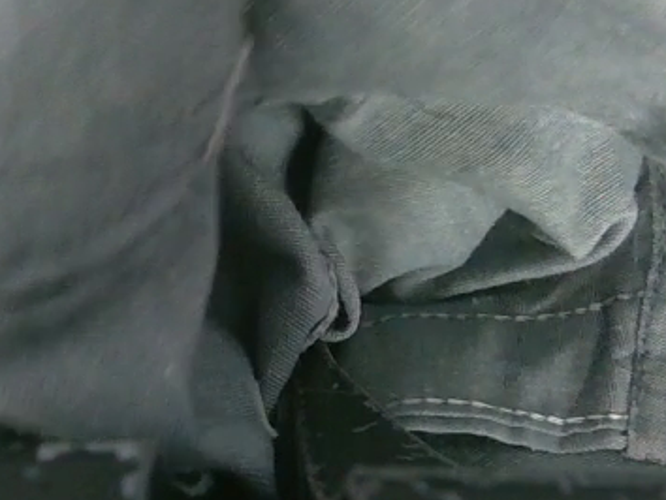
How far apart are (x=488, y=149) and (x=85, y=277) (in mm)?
64

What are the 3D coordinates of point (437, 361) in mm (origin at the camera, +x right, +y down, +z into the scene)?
(19, 20, 136)

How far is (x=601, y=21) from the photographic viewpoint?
97 mm

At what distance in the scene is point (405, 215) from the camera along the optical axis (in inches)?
4.72

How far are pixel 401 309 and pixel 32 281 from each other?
78mm

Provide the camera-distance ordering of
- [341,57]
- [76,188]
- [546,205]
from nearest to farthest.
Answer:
[76,188] → [341,57] → [546,205]

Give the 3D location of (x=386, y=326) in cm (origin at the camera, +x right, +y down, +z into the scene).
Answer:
(1.0, 1.4, 13.9)

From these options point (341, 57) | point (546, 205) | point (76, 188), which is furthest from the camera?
point (546, 205)

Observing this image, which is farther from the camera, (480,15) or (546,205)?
(546,205)

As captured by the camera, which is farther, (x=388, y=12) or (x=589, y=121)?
(x=589, y=121)

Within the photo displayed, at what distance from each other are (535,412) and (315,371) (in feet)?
0.162

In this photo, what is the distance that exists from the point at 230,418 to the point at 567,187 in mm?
65

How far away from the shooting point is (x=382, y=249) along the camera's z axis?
0.120 meters

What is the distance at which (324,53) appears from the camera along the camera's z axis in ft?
0.316

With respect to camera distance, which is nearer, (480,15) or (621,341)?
(480,15)

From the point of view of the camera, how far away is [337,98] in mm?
105

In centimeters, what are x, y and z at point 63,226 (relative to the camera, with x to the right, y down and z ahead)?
(-2.9, -0.2, 7.6)

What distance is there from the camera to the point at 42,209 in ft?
0.244

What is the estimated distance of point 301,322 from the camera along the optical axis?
0.339ft

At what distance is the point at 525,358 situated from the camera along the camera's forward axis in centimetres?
13.7

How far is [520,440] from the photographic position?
13.4 centimetres

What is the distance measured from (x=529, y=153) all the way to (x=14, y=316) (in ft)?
0.256
